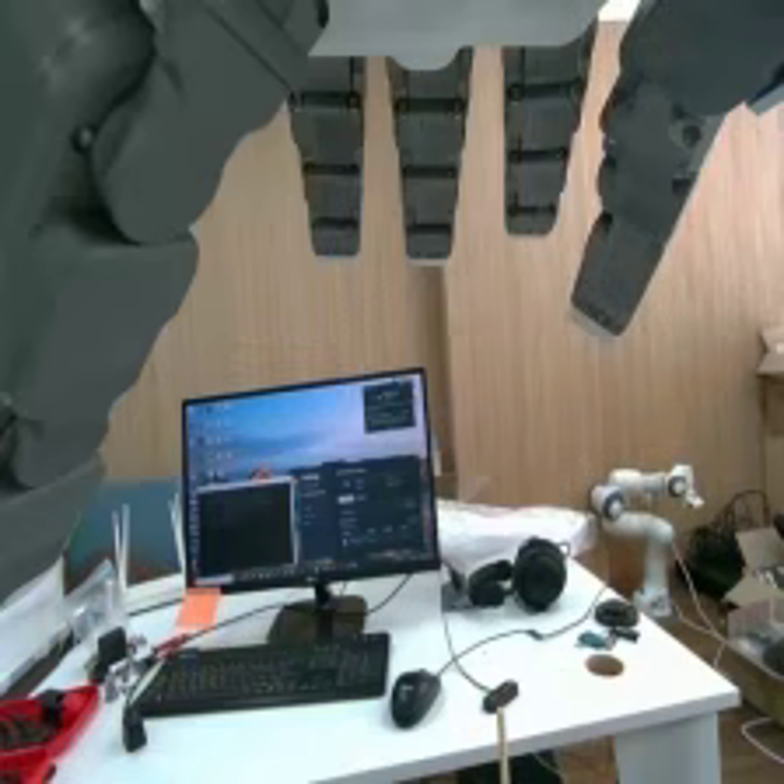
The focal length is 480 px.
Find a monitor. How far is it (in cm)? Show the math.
Location: (323, 484)
Edges: (185, 495), (429, 470)
Span in pixels = √((429 - 185)² + (495 - 470)²) = 245 px
Real span ≈ 52.7 cm
Depth = focal length · real span / span in pixels = 480 · 52.7 / 245 = 103.2 cm
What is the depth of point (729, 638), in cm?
187.1
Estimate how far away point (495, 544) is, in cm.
109.2
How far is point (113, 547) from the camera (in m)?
2.29
